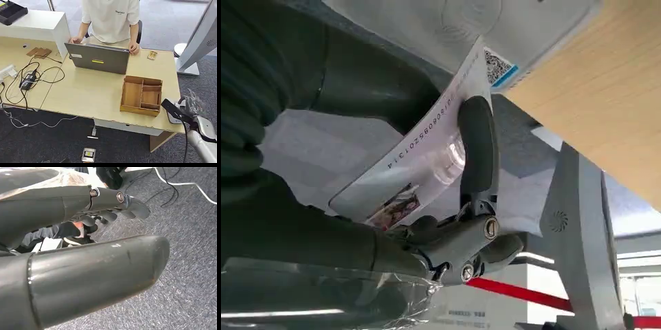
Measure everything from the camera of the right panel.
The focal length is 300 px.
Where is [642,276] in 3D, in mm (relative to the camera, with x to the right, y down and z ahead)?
(2315, 1278, 3173)

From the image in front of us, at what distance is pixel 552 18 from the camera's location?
13.7cm

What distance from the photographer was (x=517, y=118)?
4.770 feet

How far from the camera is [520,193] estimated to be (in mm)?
2310

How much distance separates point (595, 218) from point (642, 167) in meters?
1.030

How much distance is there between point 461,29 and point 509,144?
5.185 ft

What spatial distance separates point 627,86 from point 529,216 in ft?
8.841

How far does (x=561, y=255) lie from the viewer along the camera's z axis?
112.4 centimetres

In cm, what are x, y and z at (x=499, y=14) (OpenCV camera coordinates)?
(2.8, -7.2, 14.0)

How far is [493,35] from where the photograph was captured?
0.150 metres

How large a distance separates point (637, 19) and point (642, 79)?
0.053 metres

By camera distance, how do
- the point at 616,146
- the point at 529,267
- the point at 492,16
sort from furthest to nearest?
the point at 529,267 > the point at 616,146 > the point at 492,16

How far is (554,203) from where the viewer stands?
1254 mm

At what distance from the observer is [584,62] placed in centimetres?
19.4

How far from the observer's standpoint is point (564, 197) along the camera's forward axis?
1.222 metres

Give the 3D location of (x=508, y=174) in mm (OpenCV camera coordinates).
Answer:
(470, 64, 2020)

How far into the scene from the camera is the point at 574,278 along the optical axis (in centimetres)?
104.4

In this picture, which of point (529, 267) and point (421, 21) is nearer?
point (421, 21)

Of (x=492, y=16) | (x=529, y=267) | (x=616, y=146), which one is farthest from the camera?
(x=529, y=267)

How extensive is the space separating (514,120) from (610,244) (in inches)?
29.12

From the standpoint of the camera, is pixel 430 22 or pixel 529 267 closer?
pixel 430 22

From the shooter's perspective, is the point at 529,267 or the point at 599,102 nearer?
the point at 599,102

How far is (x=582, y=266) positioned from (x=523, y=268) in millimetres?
2233
